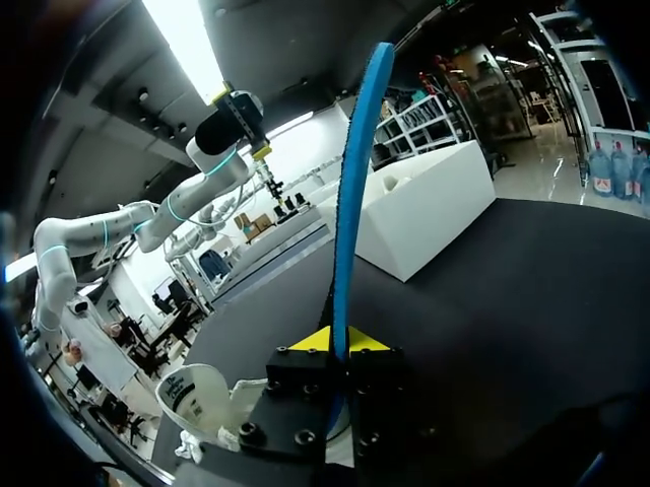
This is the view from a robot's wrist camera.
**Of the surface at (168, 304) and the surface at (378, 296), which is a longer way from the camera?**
surface at (168, 304)

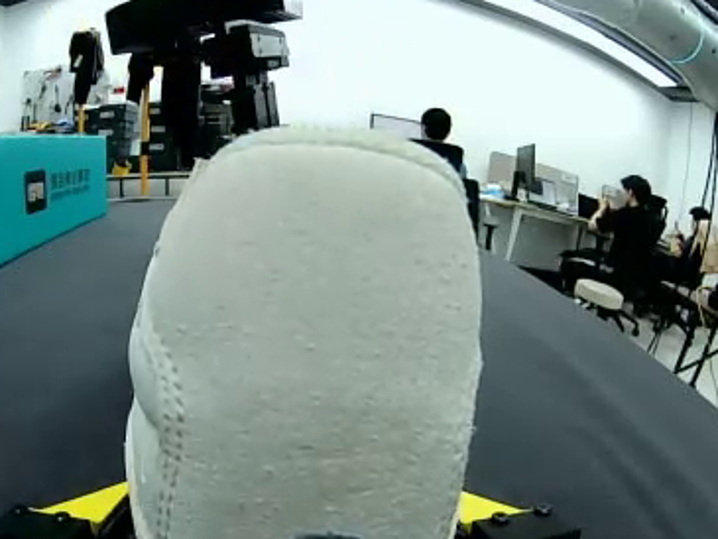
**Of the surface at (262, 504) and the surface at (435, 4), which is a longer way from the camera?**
surface at (435, 4)

